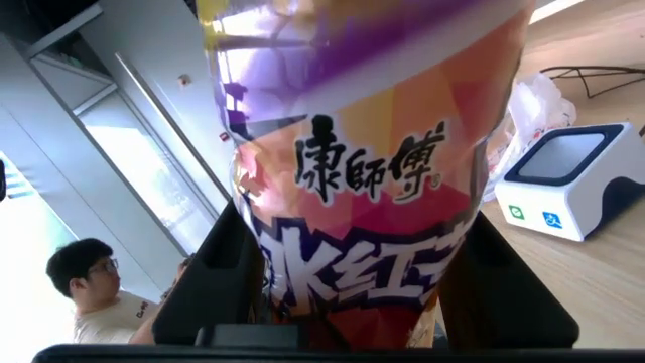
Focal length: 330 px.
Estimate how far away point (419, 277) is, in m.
0.08
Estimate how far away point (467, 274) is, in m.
0.08
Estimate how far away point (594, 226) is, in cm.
31.8
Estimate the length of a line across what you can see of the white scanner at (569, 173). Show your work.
Actual span ≈ 12.2 cm
Edge pixels: (541, 137), (607, 221)
Apparent span = √((607 − 541)² + (221 − 137)²) = 107 px
